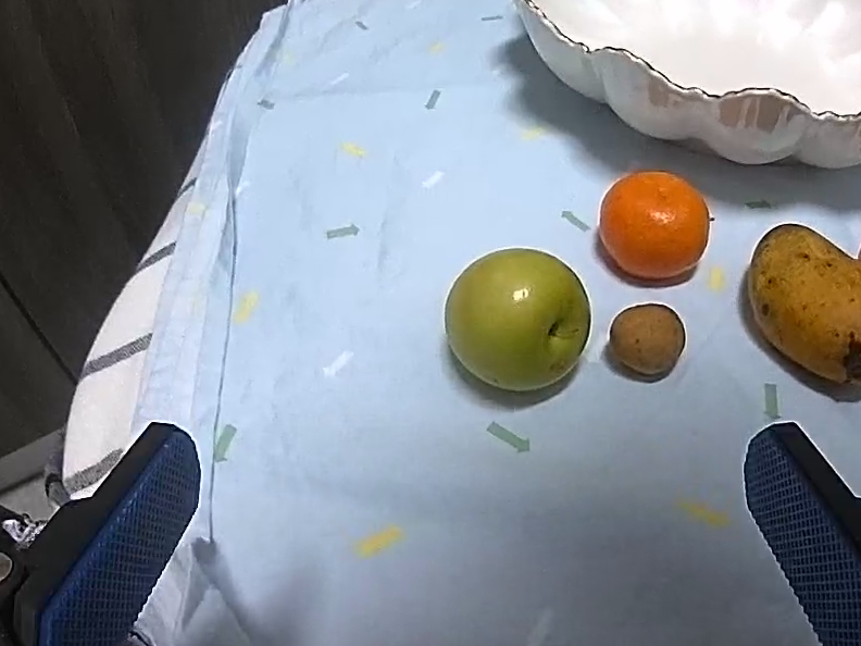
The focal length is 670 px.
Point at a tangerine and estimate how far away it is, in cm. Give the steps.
Position in the image: (652, 223)
Endpoints: (653, 171), (653, 285)
Apparent size = 285 - 171 = 114 px
Physical size ≈ 4.5 cm
Distance = focal length × physical size / apparent size = 670 × 4.5 / 114 = 26.4 cm
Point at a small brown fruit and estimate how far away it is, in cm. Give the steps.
Position in the image: (646, 340)
Endpoints: (646, 303), (646, 380)
Apparent size = 380 - 303 = 77 px
Physical size ≈ 2.7 cm
Distance = focal length × physical size / apparent size = 670 × 2.7 / 77 = 23.5 cm
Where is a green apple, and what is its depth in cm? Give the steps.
Position in the image: (516, 319)
Endpoints: (447, 298), (587, 341)
Apparent size = √((587 - 447)² + (341 - 298)²) = 146 px
Physical size ≈ 4.9 cm
Distance = focal length × physical size / apparent size = 670 × 4.9 / 146 = 22.5 cm
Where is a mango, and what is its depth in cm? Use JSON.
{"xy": [824, 301], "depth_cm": 21.0}
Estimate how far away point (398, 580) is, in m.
0.178
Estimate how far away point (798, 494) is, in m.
0.087
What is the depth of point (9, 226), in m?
0.499
